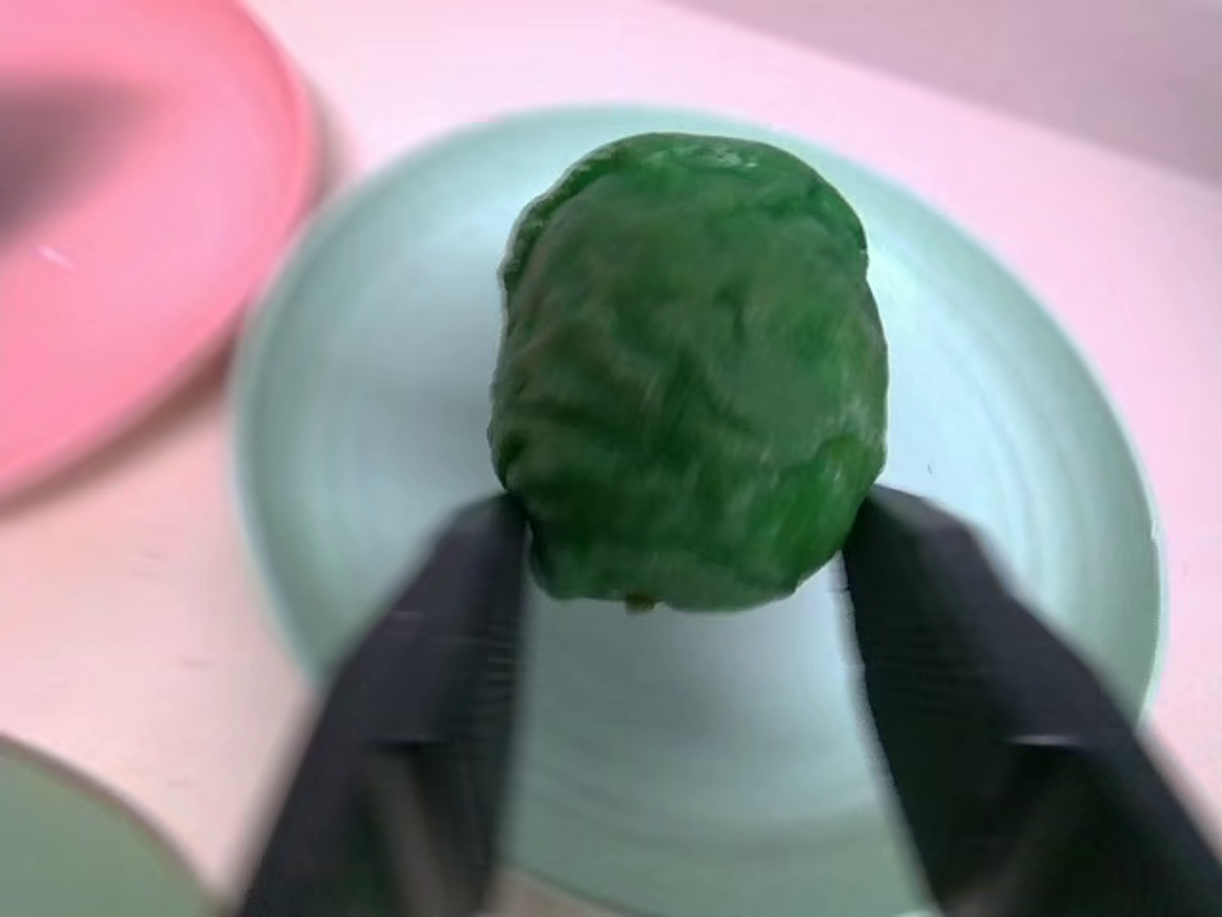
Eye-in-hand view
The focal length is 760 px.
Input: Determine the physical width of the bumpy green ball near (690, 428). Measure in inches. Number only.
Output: 1.9
